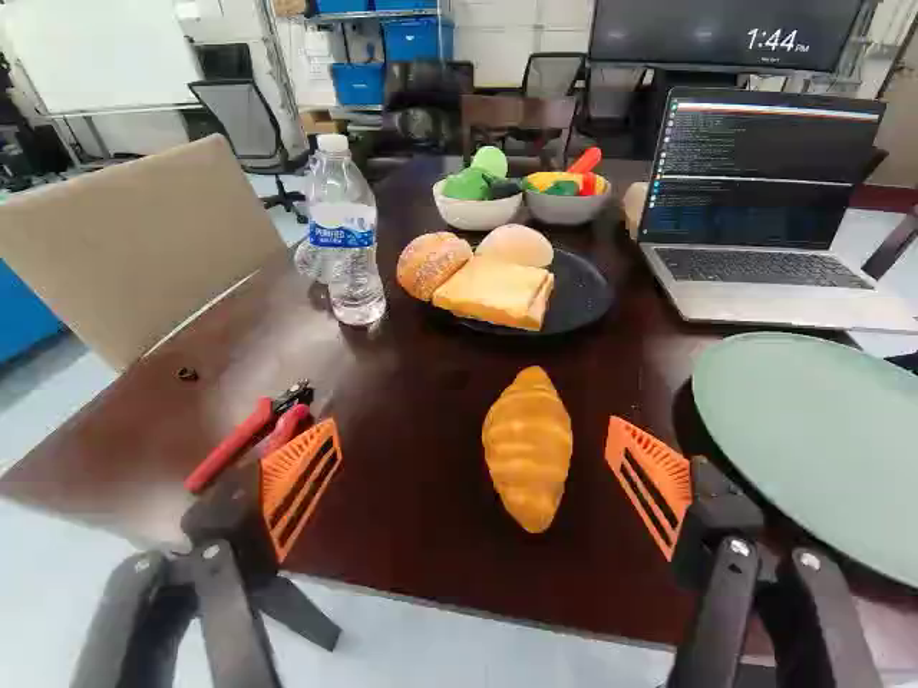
Q: A laser rangefinder at the camera fires one pulse that strikes both the laptop and the croissant. Does the reflection off the laptop come back earlier?
A: No.
Q: If the laptop rolls and bumps the croissant, does the croissant get pushed left or right as the camera sees it?
A: Left.
Q: Seen from the camera, does reaching the laptop from its left put the hand between the croissant and the laptop?
A: Yes.
Q: If the croissant and the laptop swapped places, would the croissant end up farther from the camera than it is now?
A: Yes.
